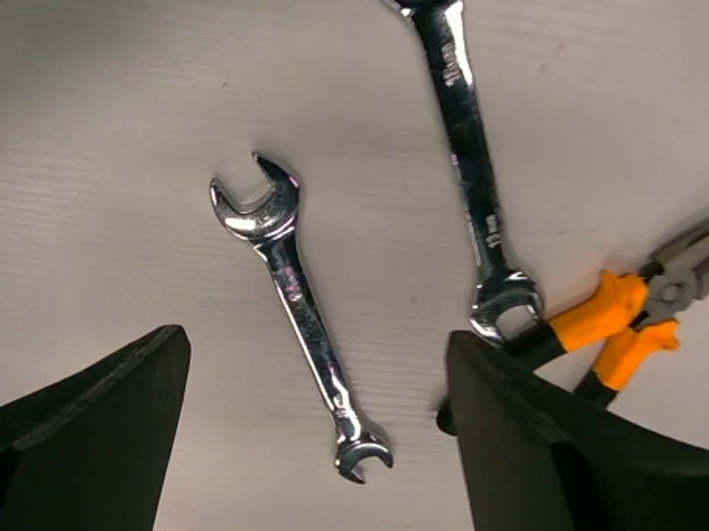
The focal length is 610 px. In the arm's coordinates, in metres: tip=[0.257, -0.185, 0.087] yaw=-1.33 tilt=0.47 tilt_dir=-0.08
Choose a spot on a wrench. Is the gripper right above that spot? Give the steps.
Wrench: at (268, 226)
Where the gripper would land: (293, 237)
Error right in the image ~ -0.008 m
Error up in the image ~ 0.005 m
Image right, in the arm's axes = (cos(yaw), sin(yaw)) = (cos(-1.33), sin(-1.33)) = (0.238, -0.971)
Image up, in the arm's axes = (-sin(yaw), cos(yaw)) = (0.971, 0.238)
Move = error right * image right + error up * image up = -0.008 * (0.238, -0.971) + 0.005 * (0.971, 0.238) = (0.003, 0.009) m
Target = tip + move = (0.257, -0.185) + (0.003, 0.009) = (0.260, -0.176) m
Length of the move = sqrt(0.003**2 + 0.009**2) = 0.009 m
Lined up (within 0.02 m)? 0.009 < 0.02, so yes
